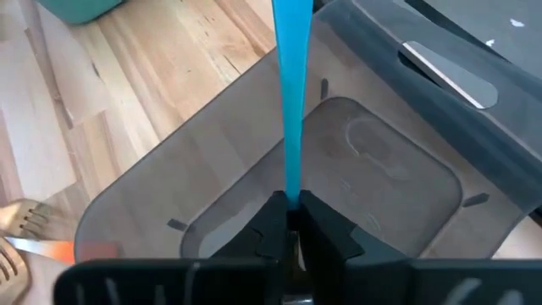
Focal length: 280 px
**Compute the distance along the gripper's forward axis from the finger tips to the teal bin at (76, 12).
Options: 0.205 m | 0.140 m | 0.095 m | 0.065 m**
0.205 m

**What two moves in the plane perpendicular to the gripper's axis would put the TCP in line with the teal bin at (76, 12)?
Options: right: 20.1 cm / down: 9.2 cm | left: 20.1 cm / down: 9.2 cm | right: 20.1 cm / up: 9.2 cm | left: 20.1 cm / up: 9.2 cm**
left: 20.1 cm / up: 9.2 cm

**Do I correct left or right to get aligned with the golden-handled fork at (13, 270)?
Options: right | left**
left

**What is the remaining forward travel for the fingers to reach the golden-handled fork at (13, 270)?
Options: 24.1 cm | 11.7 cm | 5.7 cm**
5.7 cm

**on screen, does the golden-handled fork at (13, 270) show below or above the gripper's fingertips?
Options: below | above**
below

